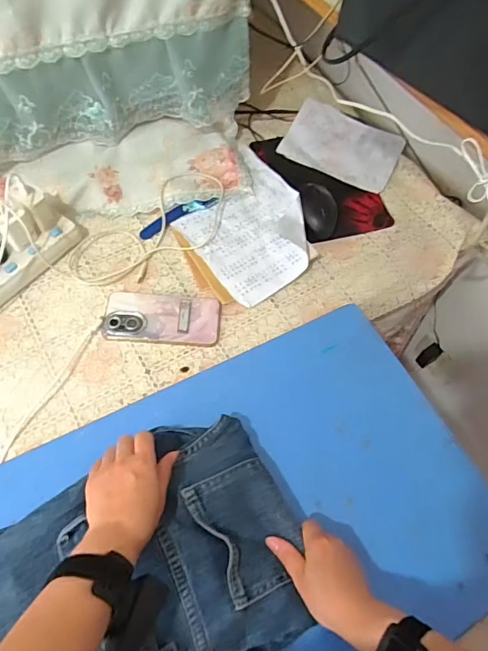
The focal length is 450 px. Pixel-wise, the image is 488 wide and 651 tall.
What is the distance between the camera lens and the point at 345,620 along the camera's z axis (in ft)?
1.314

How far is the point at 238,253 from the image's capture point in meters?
0.725

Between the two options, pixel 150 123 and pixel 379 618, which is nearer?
pixel 379 618

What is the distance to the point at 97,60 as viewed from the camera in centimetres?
66.2

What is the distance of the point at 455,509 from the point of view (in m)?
0.559

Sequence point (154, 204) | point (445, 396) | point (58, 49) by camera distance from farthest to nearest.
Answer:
point (445, 396) > point (154, 204) > point (58, 49)

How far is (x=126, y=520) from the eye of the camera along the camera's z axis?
40.7cm

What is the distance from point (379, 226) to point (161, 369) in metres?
0.452

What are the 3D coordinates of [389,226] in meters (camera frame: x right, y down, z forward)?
(0.255, -0.174, 0.792)

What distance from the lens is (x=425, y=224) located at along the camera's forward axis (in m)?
0.796

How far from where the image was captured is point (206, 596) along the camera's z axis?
0.447m

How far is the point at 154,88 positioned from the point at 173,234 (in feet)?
0.778

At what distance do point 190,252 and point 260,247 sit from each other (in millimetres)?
114

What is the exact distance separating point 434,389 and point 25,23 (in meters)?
1.060

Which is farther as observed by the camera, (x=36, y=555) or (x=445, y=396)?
(x=445, y=396)

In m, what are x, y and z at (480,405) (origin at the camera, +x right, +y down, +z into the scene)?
(0.513, 0.174, 0.980)

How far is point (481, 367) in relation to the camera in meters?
0.943

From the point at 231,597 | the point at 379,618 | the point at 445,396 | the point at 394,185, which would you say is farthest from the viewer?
the point at 445,396

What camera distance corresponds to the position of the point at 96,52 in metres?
0.649

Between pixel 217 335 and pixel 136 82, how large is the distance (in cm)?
43.1

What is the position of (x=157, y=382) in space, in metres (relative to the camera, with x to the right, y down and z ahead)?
(-0.119, 0.078, 0.619)

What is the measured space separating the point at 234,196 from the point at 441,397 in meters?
0.701
